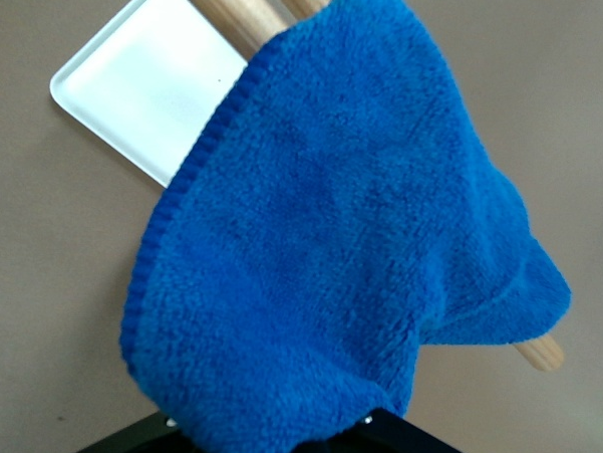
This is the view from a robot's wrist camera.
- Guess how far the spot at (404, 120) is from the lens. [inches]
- 3.0in
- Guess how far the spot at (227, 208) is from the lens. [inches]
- 2.6in
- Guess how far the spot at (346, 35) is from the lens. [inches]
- 2.8in
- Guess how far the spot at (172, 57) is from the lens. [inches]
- 8.6in
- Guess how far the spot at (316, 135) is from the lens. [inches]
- 2.9in
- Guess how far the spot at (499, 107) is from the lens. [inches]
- 13.2in
